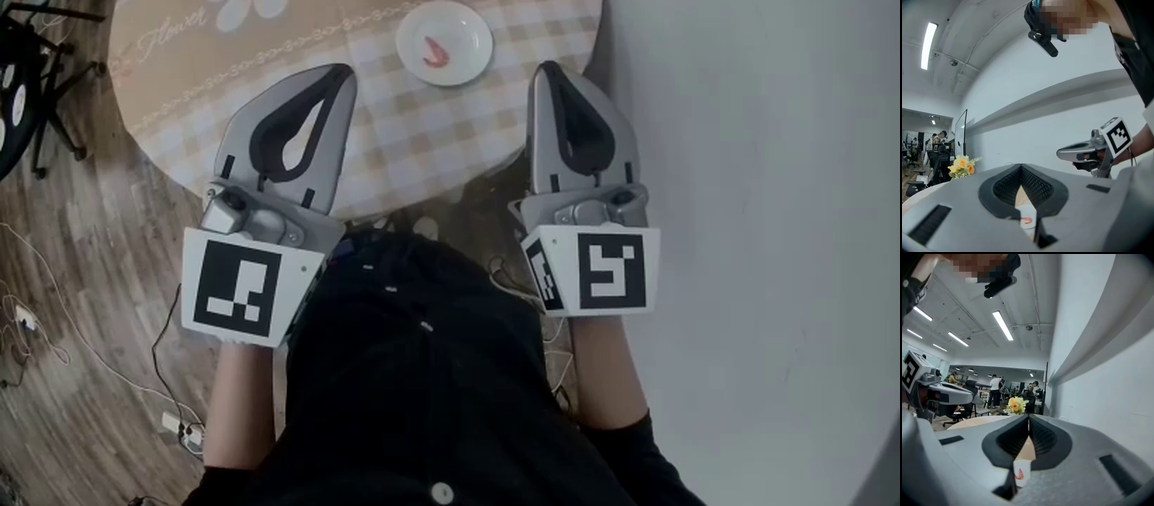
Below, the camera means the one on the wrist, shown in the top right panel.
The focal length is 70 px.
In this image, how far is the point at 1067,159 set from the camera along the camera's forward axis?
0.620 feet

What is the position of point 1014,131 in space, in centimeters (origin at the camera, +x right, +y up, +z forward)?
(-15.0, -5.8, 81.3)

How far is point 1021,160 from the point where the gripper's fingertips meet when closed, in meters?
0.69

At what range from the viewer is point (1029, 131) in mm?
721

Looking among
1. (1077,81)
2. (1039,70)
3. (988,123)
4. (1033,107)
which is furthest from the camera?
(988,123)

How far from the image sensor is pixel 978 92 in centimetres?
116.4

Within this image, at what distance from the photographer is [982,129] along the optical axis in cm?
119.3

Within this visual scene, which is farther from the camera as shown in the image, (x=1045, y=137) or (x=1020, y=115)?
(x=1020, y=115)

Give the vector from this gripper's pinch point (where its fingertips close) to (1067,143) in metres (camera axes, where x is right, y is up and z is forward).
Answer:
(0.317, -0.079, 0.431)

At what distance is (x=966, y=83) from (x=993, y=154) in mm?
2467

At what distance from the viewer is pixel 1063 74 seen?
453 mm

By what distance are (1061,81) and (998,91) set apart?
27.10 inches

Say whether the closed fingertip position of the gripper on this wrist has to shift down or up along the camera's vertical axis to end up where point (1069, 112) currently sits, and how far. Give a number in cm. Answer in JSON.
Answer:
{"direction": "up", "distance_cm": 16.2}

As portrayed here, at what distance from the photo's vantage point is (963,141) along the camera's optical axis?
2.832ft

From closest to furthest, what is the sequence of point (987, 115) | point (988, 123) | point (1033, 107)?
point (1033, 107)
point (987, 115)
point (988, 123)

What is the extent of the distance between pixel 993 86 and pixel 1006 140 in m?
0.78

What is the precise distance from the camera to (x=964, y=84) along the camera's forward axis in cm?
174.7

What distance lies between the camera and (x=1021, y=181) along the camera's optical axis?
96mm

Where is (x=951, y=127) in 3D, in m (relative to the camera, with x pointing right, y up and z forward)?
(-2.696, -0.057, 1.862)

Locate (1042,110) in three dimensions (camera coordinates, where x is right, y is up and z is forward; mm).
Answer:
(135, 143, 680)

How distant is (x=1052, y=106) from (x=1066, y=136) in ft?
0.91

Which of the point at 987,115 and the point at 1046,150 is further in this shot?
the point at 987,115

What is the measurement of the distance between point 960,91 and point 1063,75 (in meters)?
3.26

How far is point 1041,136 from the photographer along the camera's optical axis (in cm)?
65.5

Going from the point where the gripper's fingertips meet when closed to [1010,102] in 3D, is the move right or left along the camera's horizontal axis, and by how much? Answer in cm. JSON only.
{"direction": "left", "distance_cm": 15.8}

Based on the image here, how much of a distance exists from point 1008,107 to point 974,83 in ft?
5.62
